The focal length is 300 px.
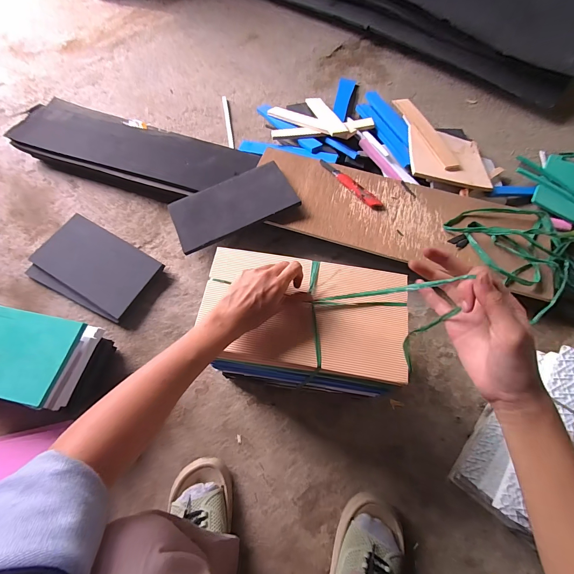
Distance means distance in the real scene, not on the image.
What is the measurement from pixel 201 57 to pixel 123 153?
1.920ft

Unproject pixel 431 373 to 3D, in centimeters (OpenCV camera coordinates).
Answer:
(29.9, 17.9, 63.0)

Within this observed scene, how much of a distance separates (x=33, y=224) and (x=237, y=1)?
1215 mm

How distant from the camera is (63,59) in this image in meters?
1.11

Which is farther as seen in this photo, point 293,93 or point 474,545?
point 293,93

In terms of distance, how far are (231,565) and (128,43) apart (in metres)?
1.57

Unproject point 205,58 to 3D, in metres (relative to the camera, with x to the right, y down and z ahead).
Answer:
(-0.291, -0.822, 1.093)

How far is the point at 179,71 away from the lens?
3.495 ft

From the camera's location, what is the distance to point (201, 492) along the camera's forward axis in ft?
1.64

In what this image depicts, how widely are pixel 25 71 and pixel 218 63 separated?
0.68 metres

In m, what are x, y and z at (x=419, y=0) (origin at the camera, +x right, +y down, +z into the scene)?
(0.443, -0.956, 1.016)

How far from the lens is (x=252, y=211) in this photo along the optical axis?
693 mm

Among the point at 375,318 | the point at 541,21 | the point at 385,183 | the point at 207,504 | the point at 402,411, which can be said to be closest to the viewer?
the point at 375,318

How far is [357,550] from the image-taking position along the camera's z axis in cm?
46.2

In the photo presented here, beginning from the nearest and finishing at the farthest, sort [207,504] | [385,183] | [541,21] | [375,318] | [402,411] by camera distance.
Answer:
[375,318] → [207,504] → [402,411] → [385,183] → [541,21]

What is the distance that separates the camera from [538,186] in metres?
0.80

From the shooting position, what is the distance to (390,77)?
3.421ft

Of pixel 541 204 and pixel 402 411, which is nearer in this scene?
pixel 402 411

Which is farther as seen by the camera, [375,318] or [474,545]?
[474,545]

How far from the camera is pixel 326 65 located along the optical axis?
1.08 m

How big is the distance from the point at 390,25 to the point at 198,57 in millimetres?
714

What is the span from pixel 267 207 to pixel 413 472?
1.973 feet

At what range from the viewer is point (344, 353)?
40.2 centimetres
